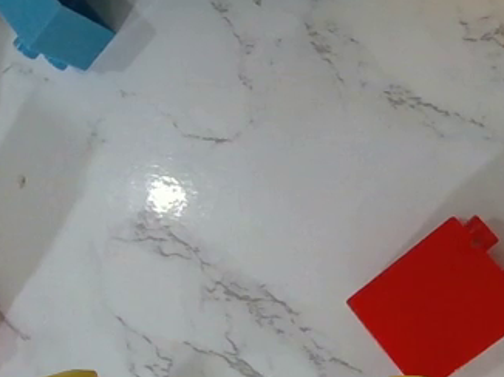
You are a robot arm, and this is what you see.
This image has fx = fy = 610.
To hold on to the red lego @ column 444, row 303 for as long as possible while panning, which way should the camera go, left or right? Right.
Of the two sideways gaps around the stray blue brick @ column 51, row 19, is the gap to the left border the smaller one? Yes.
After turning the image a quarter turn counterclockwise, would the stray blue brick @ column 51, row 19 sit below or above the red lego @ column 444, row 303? Below.
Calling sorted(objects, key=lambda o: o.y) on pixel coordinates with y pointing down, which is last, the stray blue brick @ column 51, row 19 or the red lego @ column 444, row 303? The red lego.
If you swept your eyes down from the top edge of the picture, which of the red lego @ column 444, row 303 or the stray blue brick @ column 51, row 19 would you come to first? The stray blue brick.
